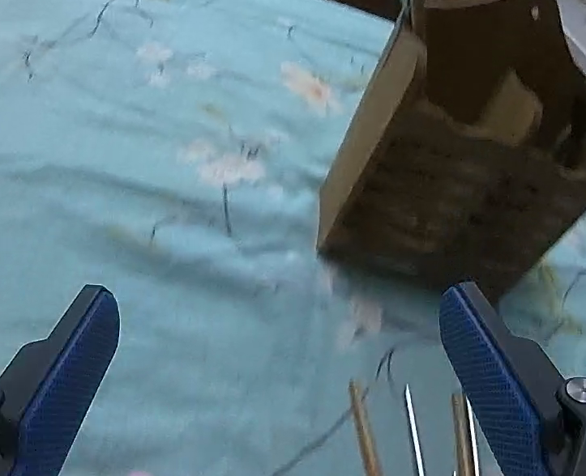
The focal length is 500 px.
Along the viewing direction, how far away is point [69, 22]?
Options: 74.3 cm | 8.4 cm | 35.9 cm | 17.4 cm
35.9 cm
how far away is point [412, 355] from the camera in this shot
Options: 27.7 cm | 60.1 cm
27.7 cm
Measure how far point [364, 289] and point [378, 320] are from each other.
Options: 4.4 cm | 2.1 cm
2.1 cm
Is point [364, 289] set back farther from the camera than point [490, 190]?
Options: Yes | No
Yes
